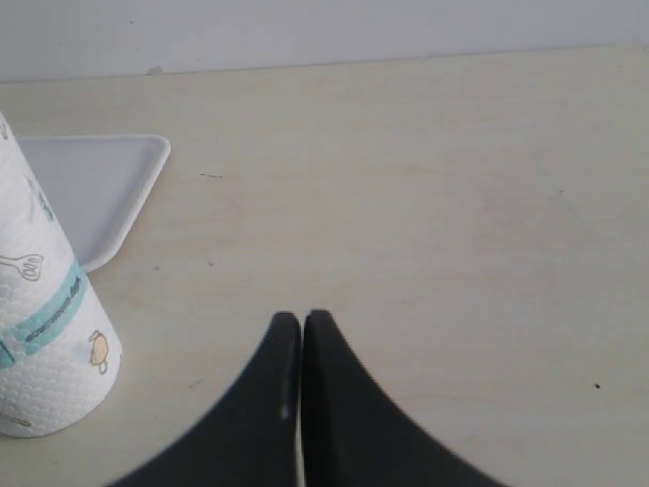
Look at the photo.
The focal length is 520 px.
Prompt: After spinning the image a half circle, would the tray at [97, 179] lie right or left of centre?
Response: right

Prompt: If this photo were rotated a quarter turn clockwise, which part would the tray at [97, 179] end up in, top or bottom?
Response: top

